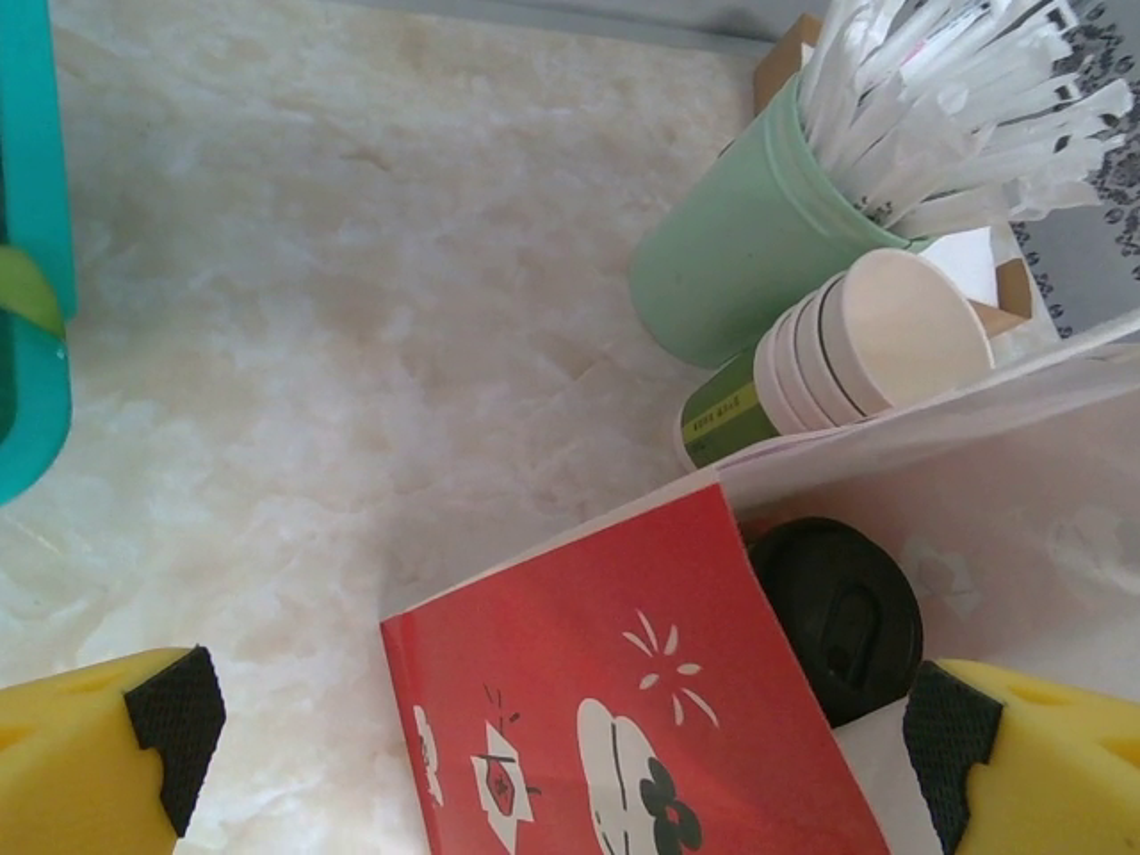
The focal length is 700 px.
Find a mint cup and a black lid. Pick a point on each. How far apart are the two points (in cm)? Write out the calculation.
Mint cup: pixel (766, 230), depth ≈ 34.8 cm
Black lid: pixel (841, 597), depth ≈ 28.0 cm
Difference in the image plane ≈ 16.7 cm
Depth difference = 34.8 - 28.0 = 6.8 cm
Straight-line distance = √(difference in the image plane² + depth difference²) = √(16.7² + 6.8²) = 18.0 cm
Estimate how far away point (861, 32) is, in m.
0.270
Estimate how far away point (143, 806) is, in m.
0.080
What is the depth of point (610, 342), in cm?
43.1
